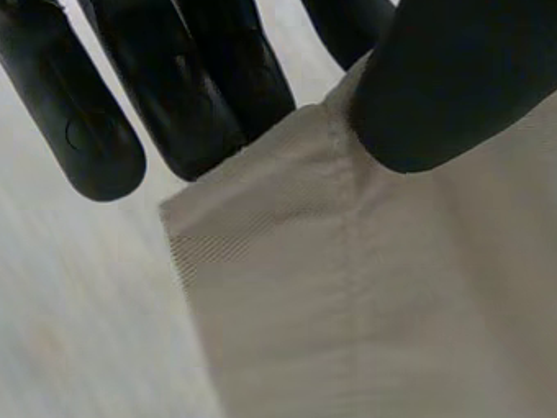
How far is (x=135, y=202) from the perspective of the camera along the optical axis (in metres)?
0.598

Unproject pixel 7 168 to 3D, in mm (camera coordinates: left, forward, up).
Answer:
(247, 584, 38)

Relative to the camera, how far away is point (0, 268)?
22.04 inches

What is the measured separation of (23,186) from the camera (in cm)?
58.2

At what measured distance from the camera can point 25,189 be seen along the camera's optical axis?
582mm

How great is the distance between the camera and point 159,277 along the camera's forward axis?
0.584 metres

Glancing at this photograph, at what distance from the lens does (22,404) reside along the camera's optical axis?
0.534 m

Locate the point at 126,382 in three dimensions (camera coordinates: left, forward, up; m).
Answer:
(0.130, 0.554, -0.149)

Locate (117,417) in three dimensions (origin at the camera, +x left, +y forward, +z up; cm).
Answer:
(13.6, 54.6, -17.5)

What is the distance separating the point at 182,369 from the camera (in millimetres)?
566

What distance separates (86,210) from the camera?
58.7 cm

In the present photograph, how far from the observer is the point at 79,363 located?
0.551 m
